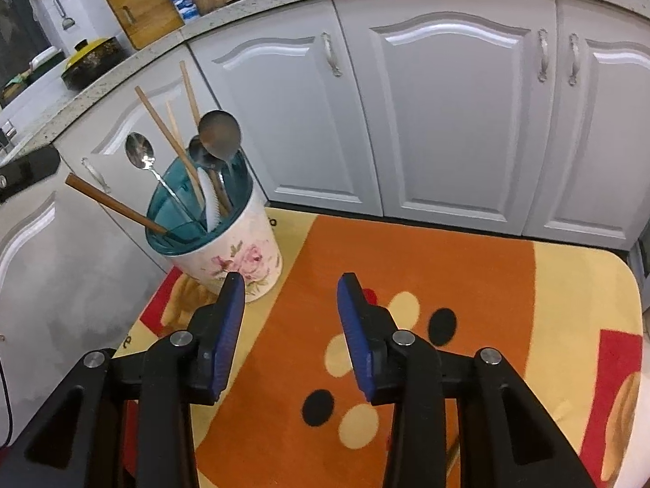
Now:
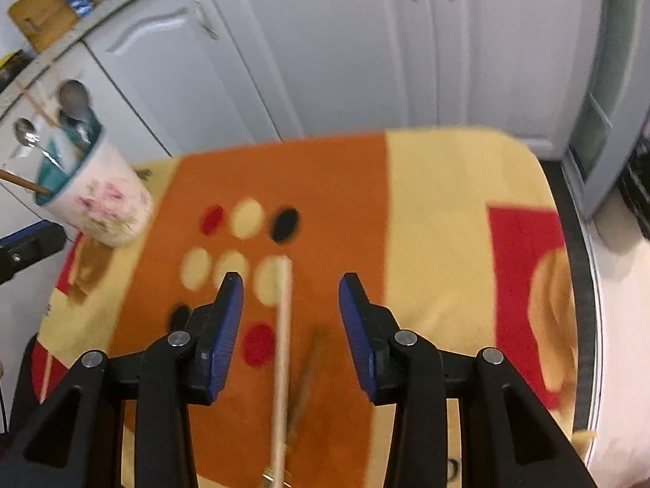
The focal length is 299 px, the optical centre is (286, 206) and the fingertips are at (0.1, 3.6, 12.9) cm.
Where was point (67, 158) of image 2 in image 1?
[212, 211]
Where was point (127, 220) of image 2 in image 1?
[258, 282]
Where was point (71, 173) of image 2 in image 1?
[212, 228]
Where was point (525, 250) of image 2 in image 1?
[616, 372]
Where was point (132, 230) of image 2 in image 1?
[260, 292]
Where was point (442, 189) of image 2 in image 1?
[572, 311]
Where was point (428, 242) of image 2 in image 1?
[556, 360]
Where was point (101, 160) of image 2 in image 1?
[249, 219]
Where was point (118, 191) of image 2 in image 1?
[258, 253]
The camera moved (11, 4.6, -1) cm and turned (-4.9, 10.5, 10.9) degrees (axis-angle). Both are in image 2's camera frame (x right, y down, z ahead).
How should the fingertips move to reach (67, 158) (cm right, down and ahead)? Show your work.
Same point in image 1: (212, 211)
Lens distortion: too large to triangulate
Depth by eye ≈ 22.7 cm
Right of the camera ≈ -20.9 cm
Down from the camera ≈ -4.6 cm
Offset = (right, down, depth) - fingertips = (-20.9, -4.6, 22.7) - (0.1, 3.6, 12.9) = (-21.0, -8.2, 9.8) cm
If I closed now, would that point be between the fingertips? no
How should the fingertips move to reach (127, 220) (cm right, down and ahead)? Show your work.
Same point in image 1: (258, 282)
Lens distortion: too large to triangulate
Depth by eye ≈ 30.6 cm
Right of the camera ≈ -18.1 cm
Down from the camera ≈ 1.7 cm
Offset = (right, down, depth) - fingertips = (-18.1, 1.7, 30.6) - (0.1, 3.6, 12.9) = (-18.2, -1.9, 17.7) cm
If I closed now, would that point be between the fingertips? no
